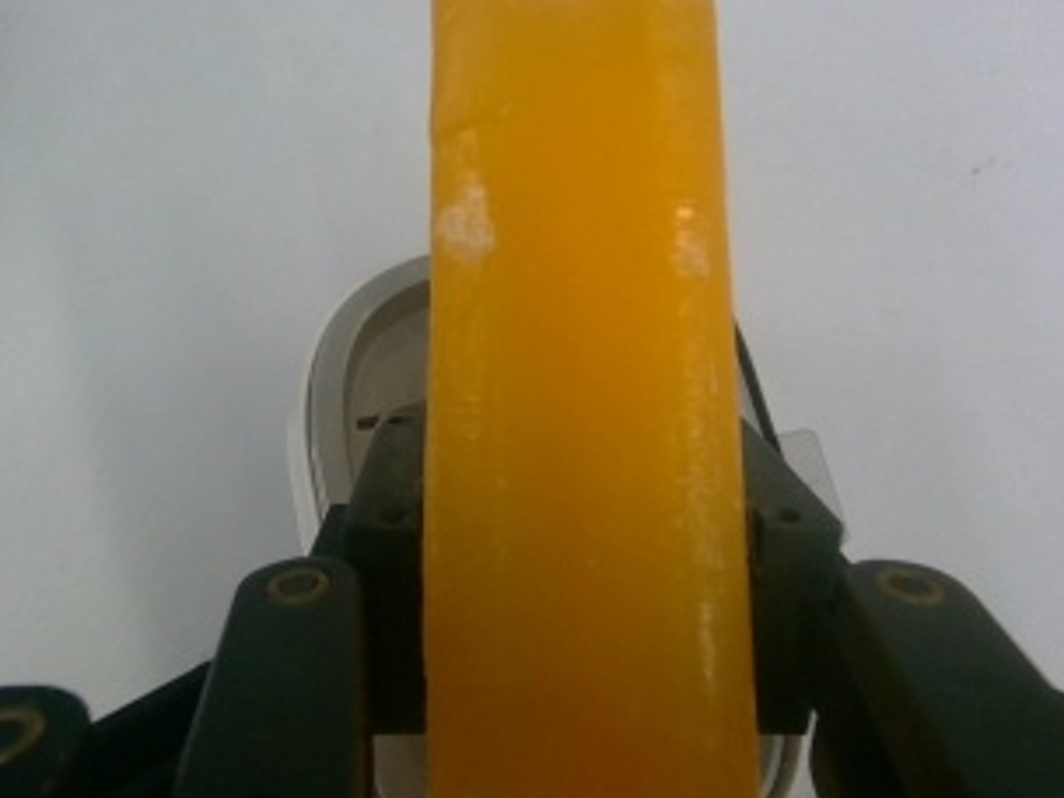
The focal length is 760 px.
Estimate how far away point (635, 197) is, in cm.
7.3
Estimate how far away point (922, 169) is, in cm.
20.6
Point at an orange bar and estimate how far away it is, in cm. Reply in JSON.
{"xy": [589, 610], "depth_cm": 6.9}
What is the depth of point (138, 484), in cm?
19.0
